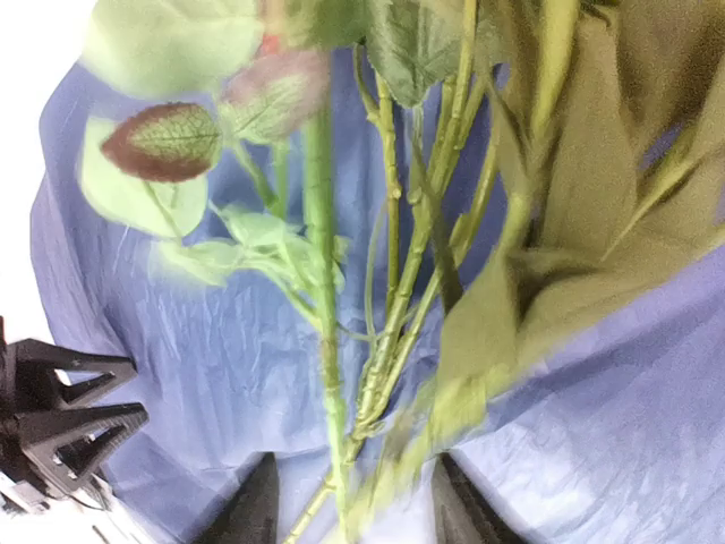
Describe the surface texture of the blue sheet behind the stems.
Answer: Crinkled, with fine creases
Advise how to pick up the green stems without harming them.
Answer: Grip the stems gently near their lower ends so they and the leaves aren't crushed.
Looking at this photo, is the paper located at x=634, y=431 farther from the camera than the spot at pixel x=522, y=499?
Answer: No.
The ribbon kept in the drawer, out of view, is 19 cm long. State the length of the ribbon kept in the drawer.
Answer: The ribbon in the drawer is 19 cm long.
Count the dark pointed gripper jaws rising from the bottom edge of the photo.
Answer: There are two dark jaws at the bottom edge.
